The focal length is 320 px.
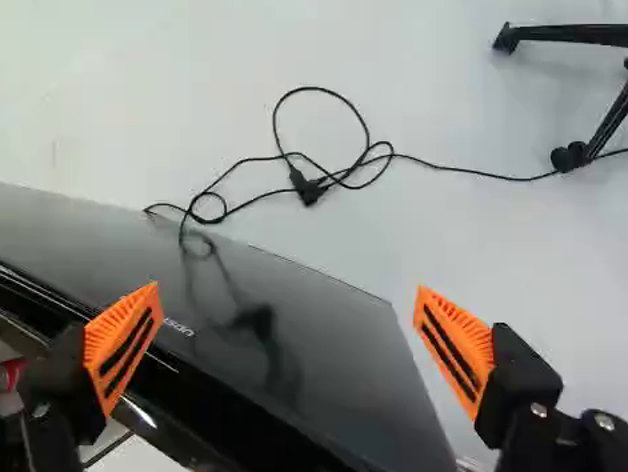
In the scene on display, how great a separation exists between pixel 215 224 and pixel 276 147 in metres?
0.325

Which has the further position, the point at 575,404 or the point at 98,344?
the point at 575,404

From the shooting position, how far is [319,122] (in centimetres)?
100.3

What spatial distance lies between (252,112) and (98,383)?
1.047 metres

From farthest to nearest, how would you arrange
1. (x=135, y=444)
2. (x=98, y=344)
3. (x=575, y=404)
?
(x=135, y=444) → (x=575, y=404) → (x=98, y=344)

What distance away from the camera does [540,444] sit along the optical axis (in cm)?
10.2

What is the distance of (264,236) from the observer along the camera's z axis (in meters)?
1.007

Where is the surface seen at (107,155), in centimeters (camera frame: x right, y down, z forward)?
(-78.2, -30.6, 113.1)

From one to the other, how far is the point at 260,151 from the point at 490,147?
0.674 m

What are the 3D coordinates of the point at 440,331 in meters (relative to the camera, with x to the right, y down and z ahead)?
(0.060, 0.045, 0.160)

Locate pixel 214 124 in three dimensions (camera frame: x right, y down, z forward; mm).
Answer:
(-346, -386, 1064)

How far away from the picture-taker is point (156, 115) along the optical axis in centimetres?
110.5

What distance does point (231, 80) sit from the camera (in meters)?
1.063

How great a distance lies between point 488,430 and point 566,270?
957 mm

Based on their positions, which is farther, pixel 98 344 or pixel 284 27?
pixel 284 27

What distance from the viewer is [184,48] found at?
1104 mm

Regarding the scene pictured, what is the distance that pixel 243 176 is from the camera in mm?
1032

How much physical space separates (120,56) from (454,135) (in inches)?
48.88

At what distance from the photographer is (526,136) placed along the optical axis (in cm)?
90.9

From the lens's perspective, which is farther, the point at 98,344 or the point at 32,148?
the point at 32,148

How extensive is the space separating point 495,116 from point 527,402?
3.268ft

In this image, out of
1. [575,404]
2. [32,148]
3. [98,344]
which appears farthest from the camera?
[32,148]

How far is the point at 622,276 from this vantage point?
0.863 metres
